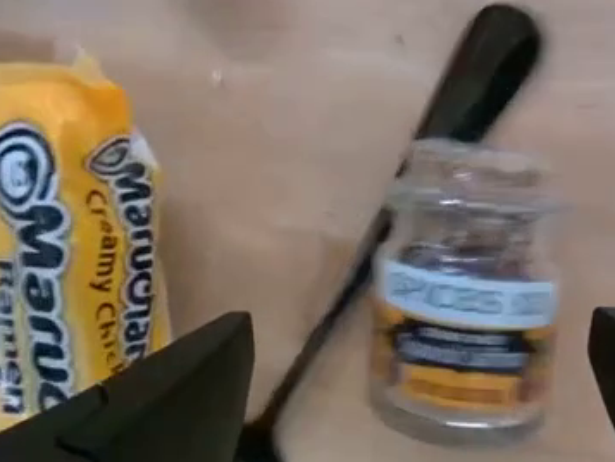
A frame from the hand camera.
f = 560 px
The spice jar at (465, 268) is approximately 37 mm in width.
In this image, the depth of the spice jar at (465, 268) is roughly 106 mm.
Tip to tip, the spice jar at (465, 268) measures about 61 mm.
